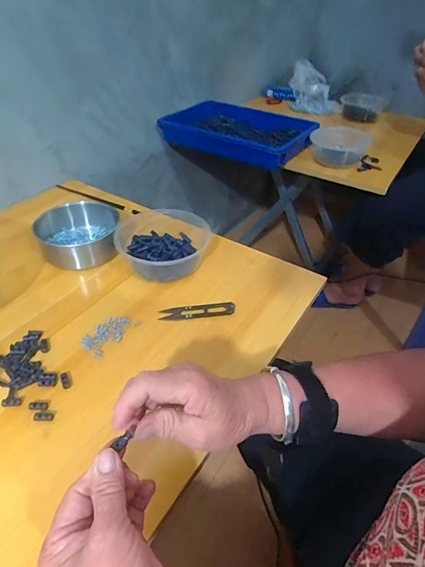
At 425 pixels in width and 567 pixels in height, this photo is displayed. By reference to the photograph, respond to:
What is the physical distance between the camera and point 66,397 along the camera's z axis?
38.5 cm

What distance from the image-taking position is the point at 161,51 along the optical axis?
0.76 meters

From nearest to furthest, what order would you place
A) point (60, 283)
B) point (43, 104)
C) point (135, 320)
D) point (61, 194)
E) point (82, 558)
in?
point (82, 558) < point (135, 320) < point (60, 283) < point (43, 104) < point (61, 194)

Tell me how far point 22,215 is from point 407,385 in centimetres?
65.6

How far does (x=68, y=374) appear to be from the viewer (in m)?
0.41

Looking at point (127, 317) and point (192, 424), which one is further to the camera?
point (127, 317)

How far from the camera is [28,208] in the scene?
66.7 centimetres

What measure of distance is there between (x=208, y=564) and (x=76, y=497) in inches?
22.01

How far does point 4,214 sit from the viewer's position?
641 mm

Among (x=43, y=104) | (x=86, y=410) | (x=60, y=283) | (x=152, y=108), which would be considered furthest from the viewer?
(x=152, y=108)

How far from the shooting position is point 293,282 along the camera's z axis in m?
0.54

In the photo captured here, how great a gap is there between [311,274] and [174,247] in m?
0.21

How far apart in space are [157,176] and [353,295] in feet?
2.17

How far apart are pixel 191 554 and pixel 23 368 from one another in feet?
1.62

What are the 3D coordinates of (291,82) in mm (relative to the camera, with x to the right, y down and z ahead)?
(203, -514, 916)

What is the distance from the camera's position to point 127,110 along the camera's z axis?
2.543 ft

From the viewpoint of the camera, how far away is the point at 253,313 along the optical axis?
0.49 m

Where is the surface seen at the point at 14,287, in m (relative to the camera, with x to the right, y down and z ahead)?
(-0.287, 0.006, 0.519)

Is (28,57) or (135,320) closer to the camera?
(135,320)

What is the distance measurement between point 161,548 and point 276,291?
0.51 metres

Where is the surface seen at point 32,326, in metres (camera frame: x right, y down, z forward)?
(-0.229, 0.055, 0.455)

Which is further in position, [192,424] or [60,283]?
[60,283]

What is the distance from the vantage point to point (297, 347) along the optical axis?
110.4cm
